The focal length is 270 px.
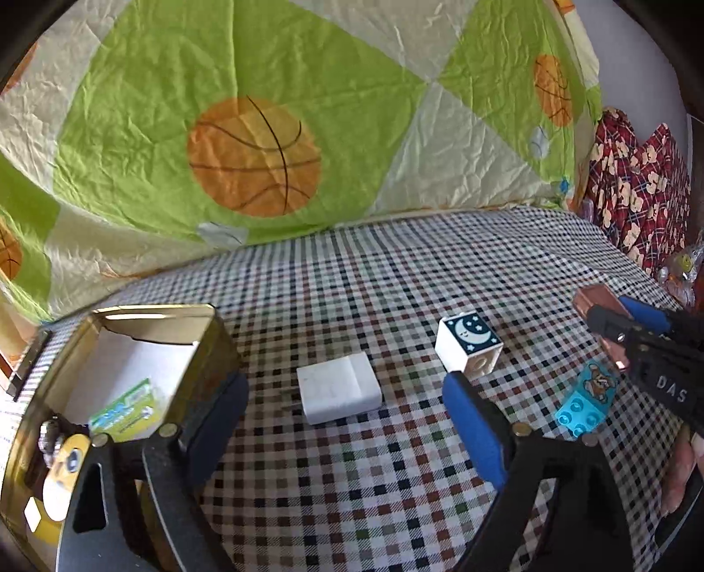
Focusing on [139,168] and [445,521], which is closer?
[445,521]

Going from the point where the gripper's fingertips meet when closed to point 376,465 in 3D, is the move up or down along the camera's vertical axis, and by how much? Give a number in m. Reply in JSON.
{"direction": "down", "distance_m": 0.059}

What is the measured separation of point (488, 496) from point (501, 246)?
0.299 meters

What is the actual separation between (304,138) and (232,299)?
19.9 cm

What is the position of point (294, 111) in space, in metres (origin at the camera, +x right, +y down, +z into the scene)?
(-0.056, -0.212, 0.244)

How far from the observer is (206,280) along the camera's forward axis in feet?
1.009

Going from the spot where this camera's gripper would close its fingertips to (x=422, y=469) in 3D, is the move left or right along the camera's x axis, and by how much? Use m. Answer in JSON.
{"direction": "right", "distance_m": 0.044}

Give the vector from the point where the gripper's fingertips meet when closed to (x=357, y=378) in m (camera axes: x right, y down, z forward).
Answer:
(0.008, 0.012, 0.028)

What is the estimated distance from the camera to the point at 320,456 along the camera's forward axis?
13.9 centimetres

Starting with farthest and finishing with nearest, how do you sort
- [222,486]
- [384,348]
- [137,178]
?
1. [137,178]
2. [384,348]
3. [222,486]

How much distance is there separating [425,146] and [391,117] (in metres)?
0.064

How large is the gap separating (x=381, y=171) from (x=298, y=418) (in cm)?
29.9

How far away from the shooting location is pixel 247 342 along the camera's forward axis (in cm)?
22.0

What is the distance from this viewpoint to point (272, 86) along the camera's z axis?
21.9cm

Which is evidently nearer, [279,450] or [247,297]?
[279,450]

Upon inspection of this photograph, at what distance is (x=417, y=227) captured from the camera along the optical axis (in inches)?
14.08

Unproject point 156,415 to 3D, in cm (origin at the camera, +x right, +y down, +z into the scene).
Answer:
(-11.8, 7.2, 12.7)

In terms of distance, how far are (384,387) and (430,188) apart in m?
0.298

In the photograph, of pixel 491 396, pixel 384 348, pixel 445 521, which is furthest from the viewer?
pixel 384 348

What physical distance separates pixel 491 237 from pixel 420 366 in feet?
0.797

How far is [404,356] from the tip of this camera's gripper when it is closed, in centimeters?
7.9

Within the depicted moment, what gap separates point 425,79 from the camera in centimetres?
24.9

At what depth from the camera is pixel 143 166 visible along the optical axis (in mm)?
221

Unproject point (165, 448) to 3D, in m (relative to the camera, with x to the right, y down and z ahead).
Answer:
(-0.051, 0.042, 0.056)

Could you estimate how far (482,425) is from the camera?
0.072 metres

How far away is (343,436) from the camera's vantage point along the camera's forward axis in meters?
0.149

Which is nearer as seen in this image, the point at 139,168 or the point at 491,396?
the point at 491,396
